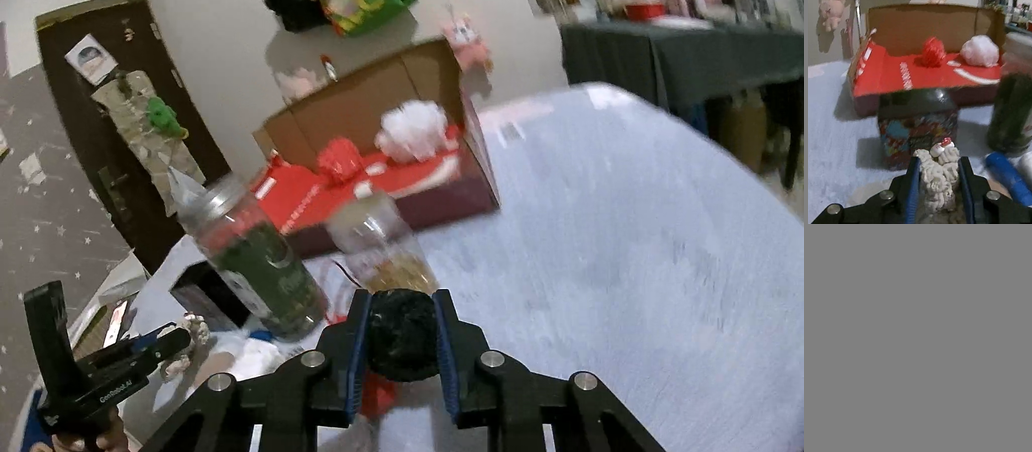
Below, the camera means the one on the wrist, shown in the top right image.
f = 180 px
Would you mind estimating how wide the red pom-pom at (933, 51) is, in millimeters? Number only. 53
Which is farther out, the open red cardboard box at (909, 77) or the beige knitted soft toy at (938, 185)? open red cardboard box
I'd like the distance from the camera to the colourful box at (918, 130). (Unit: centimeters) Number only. 14.6
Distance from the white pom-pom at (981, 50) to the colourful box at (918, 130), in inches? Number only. 11.9
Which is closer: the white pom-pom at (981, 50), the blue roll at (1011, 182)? blue roll
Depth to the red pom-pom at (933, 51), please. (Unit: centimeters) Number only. 35.0
